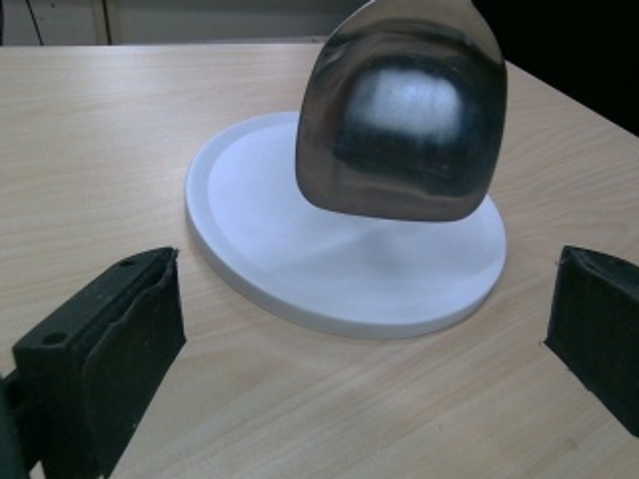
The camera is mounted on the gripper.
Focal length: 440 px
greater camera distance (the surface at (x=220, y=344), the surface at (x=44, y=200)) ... the surface at (x=44, y=200)
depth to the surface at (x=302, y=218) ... 26 centimetres
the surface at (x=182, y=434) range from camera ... 17 centimetres
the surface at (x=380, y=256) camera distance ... 25 centimetres
